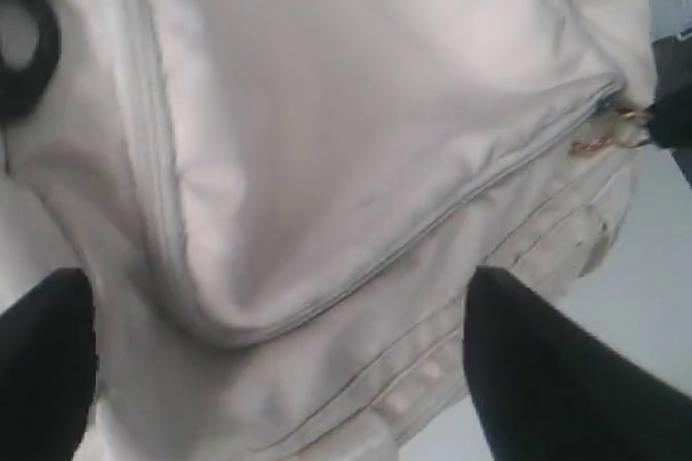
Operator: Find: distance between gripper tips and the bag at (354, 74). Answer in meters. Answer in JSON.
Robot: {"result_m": 0.252}
